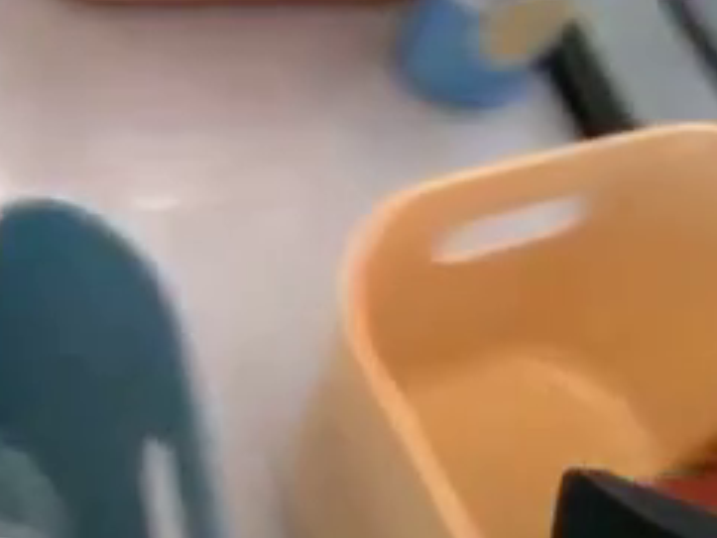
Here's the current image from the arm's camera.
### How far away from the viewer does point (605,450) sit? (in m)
0.409

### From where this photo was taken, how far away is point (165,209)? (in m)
0.412

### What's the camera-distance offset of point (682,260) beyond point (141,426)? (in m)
0.136

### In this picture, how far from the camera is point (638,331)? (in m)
0.402

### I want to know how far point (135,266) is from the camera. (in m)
0.236

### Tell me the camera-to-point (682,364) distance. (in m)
0.397

